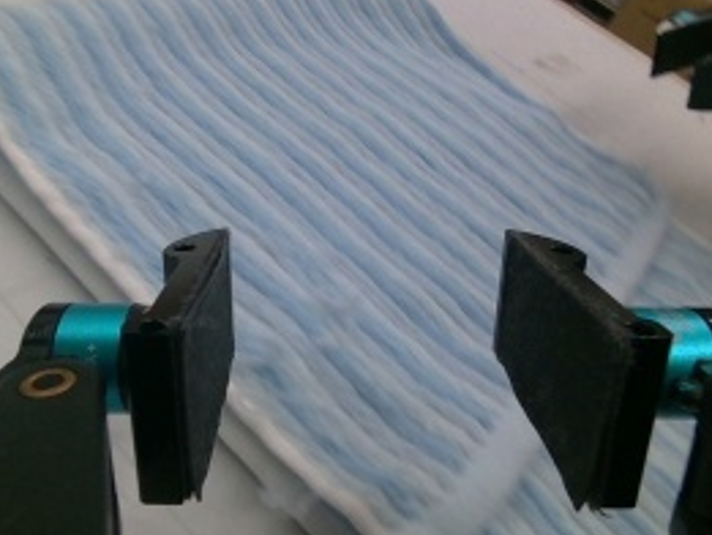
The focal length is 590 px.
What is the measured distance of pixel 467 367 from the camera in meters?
0.188

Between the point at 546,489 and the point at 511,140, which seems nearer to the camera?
the point at 546,489

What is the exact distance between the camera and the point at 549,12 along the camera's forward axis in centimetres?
50.7

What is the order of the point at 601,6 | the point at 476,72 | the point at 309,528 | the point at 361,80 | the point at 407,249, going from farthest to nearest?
the point at 601,6 > the point at 476,72 > the point at 361,80 > the point at 407,249 > the point at 309,528

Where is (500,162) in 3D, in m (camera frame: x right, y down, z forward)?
(0.068, -0.050, 0.288)

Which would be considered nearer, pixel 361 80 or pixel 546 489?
pixel 546 489

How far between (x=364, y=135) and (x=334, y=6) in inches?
4.03

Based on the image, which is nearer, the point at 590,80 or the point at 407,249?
the point at 407,249

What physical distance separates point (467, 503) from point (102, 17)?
0.690 feet

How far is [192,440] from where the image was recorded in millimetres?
73

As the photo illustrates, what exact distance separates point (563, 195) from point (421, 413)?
0.536 ft

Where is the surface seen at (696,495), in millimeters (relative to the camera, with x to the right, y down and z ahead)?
(39, 26, 71)

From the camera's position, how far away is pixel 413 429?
0.164 metres

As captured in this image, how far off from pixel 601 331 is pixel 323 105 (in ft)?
0.677

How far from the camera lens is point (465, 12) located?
16.62 inches

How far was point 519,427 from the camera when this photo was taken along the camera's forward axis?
0.180 meters

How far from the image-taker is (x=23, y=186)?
163mm

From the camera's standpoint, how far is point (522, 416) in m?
0.184

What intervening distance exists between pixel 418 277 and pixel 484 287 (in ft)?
0.087

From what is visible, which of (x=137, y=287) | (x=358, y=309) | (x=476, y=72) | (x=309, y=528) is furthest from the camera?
(x=476, y=72)

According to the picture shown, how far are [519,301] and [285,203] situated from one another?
0.398ft

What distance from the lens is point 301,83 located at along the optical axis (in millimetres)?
264

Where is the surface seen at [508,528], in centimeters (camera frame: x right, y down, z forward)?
(3.9, 6.6, 15.6)
